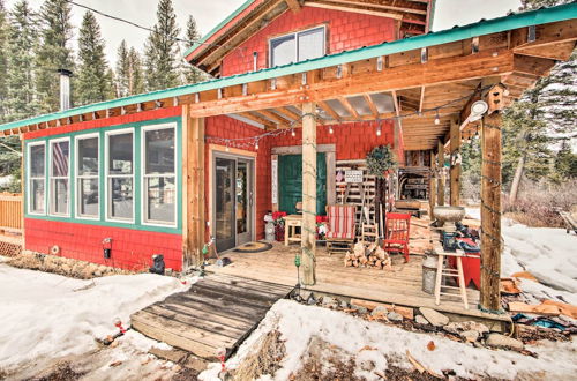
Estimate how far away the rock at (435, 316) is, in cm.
323.2
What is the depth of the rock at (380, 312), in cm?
348.8
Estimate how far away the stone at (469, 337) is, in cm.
298.0
